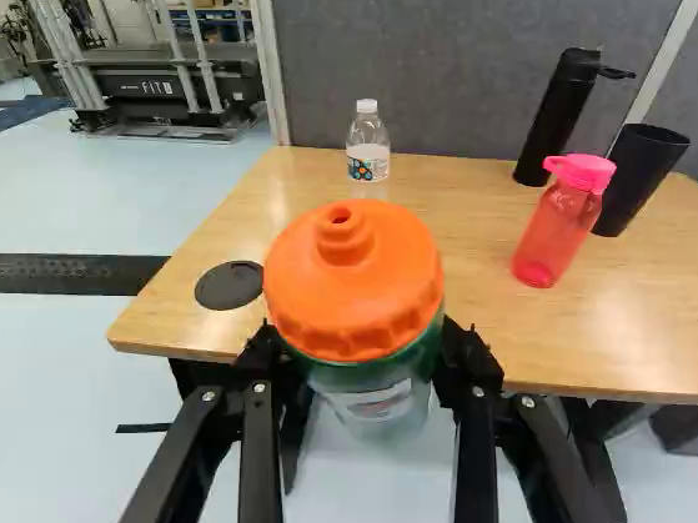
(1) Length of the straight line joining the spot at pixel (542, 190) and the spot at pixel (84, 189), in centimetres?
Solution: The distance separating the spot at pixel (542, 190) and the spot at pixel (84, 189) is roughly 253.3 centimetres.
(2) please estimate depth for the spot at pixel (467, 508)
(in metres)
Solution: From the viewpoint of this photo, the spot at pixel (467, 508) is 0.081 metres away.
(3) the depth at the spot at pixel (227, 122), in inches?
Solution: From the viewpoint of this photo, the spot at pixel (227, 122) is 103.4 inches away.
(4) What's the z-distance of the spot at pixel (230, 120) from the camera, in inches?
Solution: The depth of the spot at pixel (230, 120) is 103.7 inches.
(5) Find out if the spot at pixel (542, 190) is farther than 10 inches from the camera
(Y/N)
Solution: Y
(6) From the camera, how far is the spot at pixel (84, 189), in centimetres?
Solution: From the lens, the spot at pixel (84, 189) is about 197.7 centimetres away.
